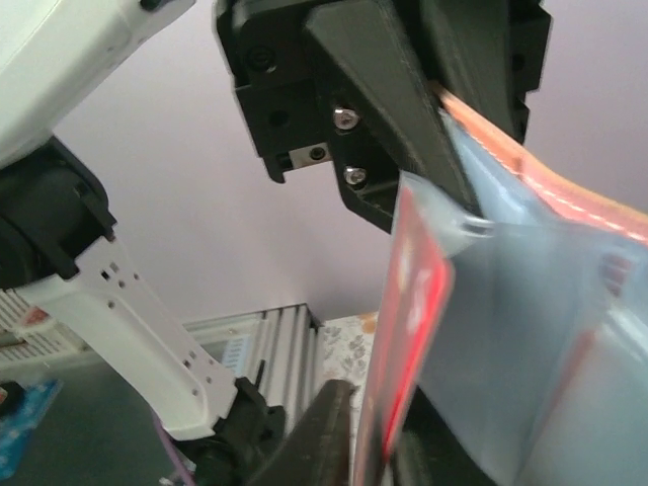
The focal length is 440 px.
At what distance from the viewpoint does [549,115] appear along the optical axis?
0.566 m

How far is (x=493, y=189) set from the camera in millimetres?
78

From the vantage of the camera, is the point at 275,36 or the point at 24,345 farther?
the point at 24,345

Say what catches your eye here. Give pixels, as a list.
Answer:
- wallet (583, 208)
- card (412, 304)

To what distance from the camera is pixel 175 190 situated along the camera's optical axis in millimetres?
660

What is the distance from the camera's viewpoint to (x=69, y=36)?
22.6 centimetres

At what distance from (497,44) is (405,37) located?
22 millimetres

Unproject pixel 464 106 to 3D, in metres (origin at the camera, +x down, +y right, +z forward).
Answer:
(-0.029, 0.030, 0.091)

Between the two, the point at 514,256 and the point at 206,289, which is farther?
the point at 206,289

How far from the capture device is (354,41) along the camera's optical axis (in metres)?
0.104

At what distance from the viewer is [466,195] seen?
0.279 feet

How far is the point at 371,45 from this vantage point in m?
0.102

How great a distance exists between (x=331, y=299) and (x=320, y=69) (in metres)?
0.659

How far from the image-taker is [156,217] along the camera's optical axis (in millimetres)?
686

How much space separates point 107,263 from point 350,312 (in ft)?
1.591

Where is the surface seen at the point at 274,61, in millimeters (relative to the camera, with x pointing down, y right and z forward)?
(-51, -13, 124)

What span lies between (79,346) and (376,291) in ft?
1.776

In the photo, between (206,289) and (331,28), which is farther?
(206,289)
